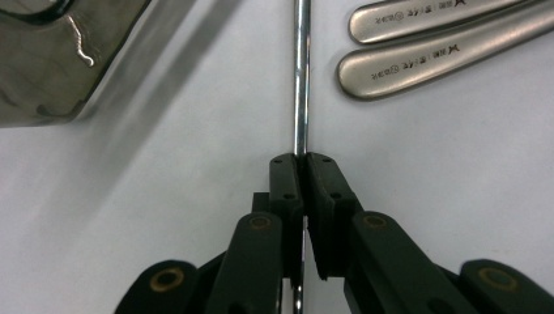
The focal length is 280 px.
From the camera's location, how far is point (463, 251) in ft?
0.376

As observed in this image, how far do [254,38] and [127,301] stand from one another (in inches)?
3.43

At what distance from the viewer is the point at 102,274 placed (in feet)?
0.379

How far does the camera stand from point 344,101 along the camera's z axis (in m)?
0.105

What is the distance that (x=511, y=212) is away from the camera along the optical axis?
112 mm

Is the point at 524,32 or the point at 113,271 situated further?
the point at 113,271

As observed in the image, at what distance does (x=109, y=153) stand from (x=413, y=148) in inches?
4.57

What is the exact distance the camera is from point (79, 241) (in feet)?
0.371

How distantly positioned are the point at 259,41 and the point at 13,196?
0.112m

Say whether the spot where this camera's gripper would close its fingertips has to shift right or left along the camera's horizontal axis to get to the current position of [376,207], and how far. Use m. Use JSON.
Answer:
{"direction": "right", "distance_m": 0.030}

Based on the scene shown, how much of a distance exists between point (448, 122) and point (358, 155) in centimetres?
3.6

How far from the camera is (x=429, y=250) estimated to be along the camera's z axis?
0.114 meters

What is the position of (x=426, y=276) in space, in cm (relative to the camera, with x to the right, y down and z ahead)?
(2.7, 2.2, 5.1)

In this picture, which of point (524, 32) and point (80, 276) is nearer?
point (524, 32)

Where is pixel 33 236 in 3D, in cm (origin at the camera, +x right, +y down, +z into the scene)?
(-9.8, 3.1, 11.3)

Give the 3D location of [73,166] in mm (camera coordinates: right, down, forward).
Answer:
(-78, 4, 108)

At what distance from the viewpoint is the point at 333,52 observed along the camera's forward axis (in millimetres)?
102

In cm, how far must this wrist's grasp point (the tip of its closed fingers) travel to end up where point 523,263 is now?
9.8

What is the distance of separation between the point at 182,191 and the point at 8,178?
0.067 meters

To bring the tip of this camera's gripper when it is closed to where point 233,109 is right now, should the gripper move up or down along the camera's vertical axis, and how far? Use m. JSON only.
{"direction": "up", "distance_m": 0.025}

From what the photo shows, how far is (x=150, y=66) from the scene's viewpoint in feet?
0.336

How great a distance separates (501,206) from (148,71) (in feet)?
0.476

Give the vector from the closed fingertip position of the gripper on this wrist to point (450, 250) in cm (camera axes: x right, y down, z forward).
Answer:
(6.1, 3.0, 0.1)

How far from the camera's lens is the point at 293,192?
75mm
